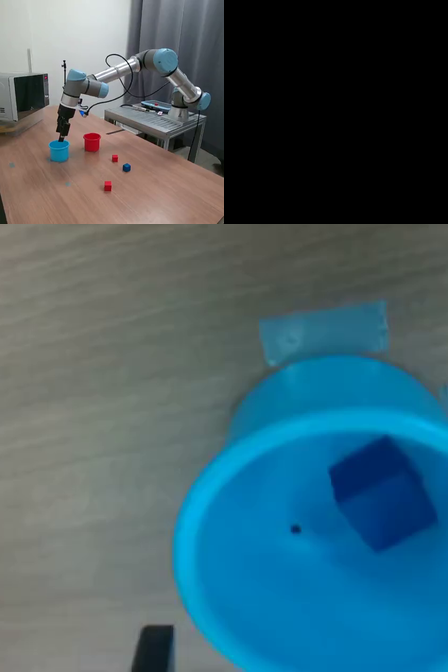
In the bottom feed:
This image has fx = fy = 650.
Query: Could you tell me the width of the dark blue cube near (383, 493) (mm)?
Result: 30
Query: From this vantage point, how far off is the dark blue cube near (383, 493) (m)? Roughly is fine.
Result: 0.22
